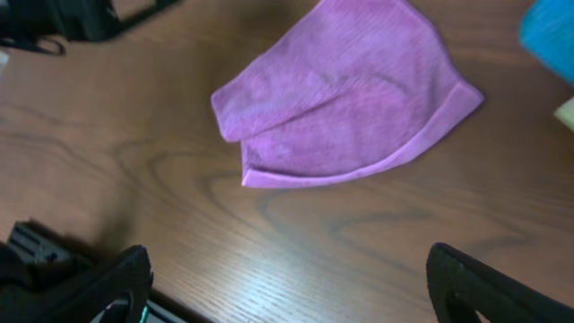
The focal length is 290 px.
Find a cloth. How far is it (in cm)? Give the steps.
Position in the image: (343, 102)
Edge pixels: (243, 168), (435, 32)
Size in the image = sqrt((435 - 243)^2 + (168 - 32)^2) = 235 px
Physical size ≈ 28.8 cm
Depth = focal length * physical size / size in the image = 290 * 28.8 / 235 = 35.5 cm
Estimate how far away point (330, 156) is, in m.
0.358
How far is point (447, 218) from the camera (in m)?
0.298
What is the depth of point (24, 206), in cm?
55.1
